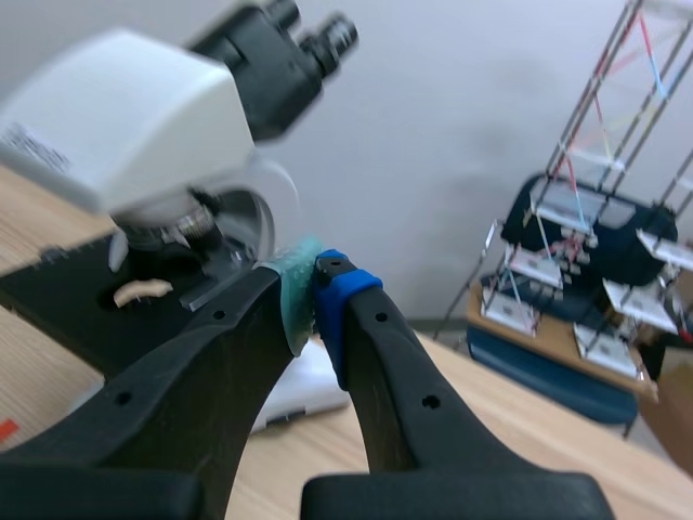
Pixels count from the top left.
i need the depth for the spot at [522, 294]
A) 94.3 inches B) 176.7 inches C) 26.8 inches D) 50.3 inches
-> D) 50.3 inches
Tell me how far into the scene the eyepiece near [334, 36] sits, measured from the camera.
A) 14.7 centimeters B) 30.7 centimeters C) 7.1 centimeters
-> B) 30.7 centimeters
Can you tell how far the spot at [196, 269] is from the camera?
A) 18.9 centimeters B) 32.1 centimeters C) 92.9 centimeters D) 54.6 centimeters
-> B) 32.1 centimeters
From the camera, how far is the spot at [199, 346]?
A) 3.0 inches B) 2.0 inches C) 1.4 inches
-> A) 3.0 inches
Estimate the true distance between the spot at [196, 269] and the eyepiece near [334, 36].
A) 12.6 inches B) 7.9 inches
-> B) 7.9 inches
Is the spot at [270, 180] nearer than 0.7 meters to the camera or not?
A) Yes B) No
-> A) Yes
